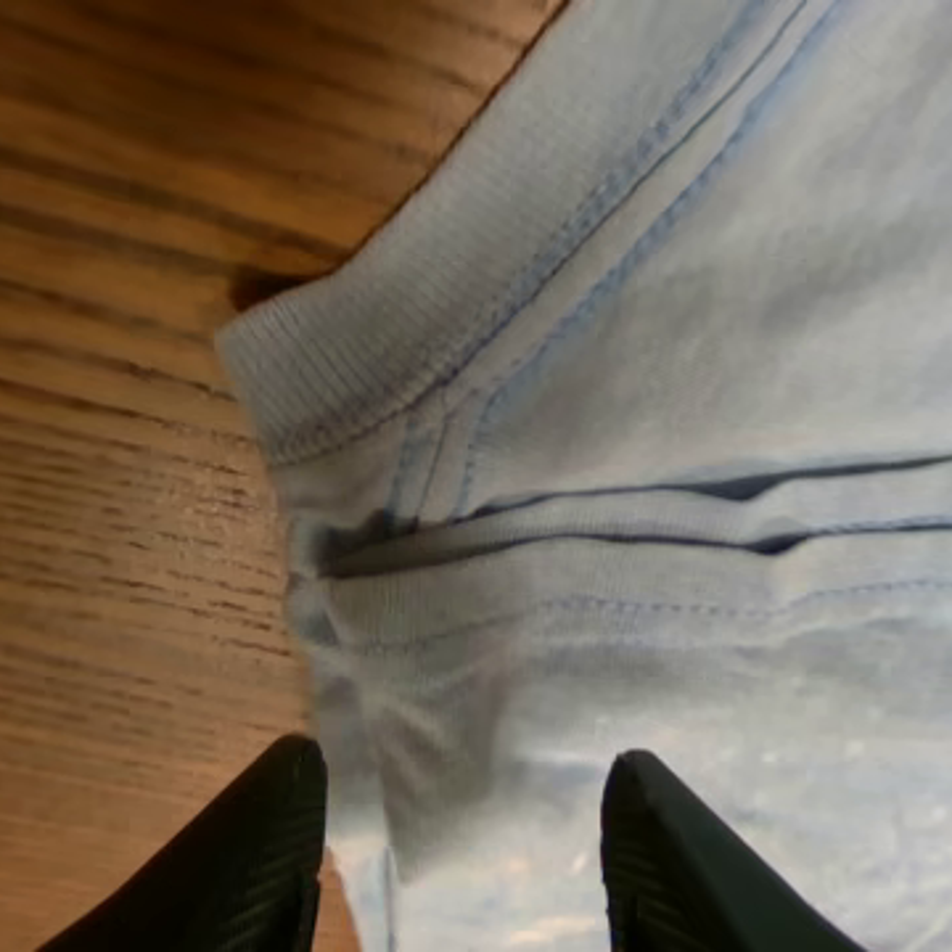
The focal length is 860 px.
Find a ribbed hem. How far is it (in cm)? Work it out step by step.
Location: (342, 353)
Edges: (451, 154), (557, 267)
Span in pixels = √((557 - 451)² + (267 - 154)²) = 155 px
Actual span ≈ 1.8 cm
Depth = focal length · actual span / span in pixels = 860 · 1.8 / 155 = 10.0 cm
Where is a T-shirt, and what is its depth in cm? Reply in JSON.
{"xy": [781, 411], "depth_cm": 11.2}
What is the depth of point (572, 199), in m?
0.097
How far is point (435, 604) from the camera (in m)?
0.124
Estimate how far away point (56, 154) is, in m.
0.091
